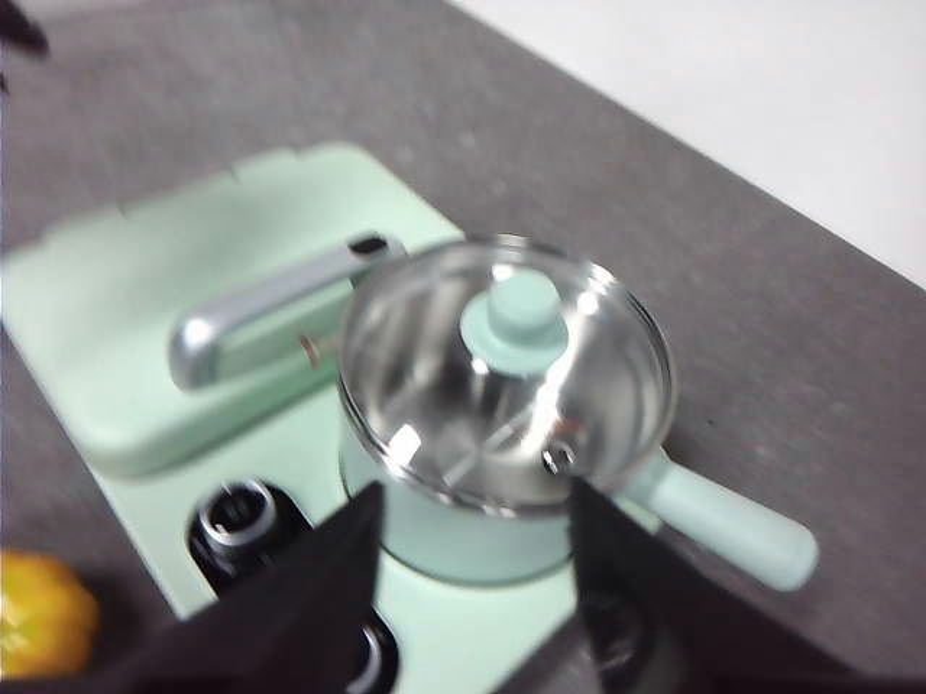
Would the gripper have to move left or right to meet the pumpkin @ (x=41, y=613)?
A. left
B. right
A
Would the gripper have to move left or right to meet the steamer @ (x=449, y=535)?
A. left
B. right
A
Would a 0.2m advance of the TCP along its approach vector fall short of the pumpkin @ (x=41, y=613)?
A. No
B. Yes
A
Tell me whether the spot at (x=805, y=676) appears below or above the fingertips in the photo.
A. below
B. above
A
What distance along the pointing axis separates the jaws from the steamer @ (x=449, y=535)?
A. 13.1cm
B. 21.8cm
A
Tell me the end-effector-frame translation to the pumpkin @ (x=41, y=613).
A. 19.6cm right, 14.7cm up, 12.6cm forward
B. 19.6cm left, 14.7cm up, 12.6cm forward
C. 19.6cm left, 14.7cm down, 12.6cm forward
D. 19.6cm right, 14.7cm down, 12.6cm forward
C
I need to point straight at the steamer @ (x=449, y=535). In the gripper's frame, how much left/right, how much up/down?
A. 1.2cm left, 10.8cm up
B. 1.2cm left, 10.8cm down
B
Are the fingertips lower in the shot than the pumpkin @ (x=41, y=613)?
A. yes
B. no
B
